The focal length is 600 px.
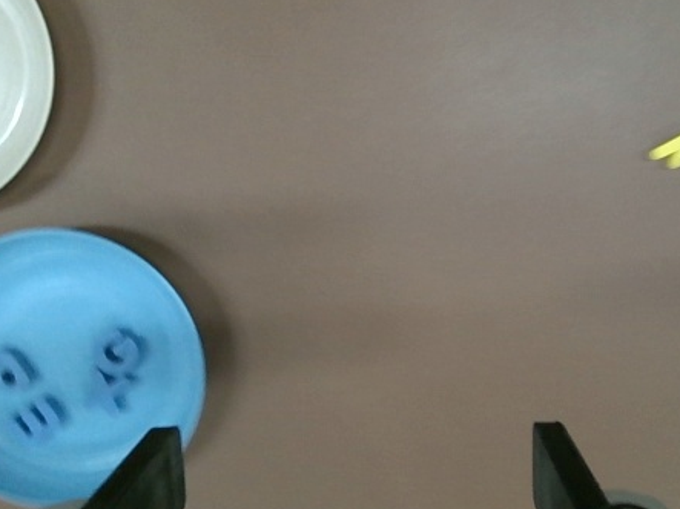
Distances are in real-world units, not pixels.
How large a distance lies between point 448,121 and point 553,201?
0.319ft

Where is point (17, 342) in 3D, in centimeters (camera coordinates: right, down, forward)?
(-22.7, 6.2, 44.8)

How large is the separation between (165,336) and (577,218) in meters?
0.312

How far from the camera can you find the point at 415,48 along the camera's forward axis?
0.407 m

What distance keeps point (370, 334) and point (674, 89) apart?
0.287 meters

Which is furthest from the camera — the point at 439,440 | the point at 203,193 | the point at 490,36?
the point at 439,440

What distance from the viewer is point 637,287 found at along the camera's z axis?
0.431 meters

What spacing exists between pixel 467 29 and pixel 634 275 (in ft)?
0.725

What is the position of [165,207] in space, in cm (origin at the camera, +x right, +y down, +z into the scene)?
(-12.3, -3.4, 43.5)

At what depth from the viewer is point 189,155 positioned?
427 millimetres

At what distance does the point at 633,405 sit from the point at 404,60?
31.6 cm

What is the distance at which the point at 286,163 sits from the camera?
0.425m

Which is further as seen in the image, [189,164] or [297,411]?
[297,411]

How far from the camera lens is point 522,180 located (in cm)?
42.1

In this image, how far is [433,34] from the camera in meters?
0.404

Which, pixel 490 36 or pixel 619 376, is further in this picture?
pixel 619 376

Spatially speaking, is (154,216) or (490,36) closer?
(490,36)

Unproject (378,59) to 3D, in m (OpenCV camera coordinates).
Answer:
(0.027, -0.138, 0.409)

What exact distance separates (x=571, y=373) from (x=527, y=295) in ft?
0.236

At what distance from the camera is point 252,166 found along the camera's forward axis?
16.80 inches

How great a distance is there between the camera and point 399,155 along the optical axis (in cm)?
42.1

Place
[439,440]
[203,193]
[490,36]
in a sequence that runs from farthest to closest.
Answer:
[439,440] > [203,193] > [490,36]

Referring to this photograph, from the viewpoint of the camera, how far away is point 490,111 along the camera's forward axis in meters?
0.413
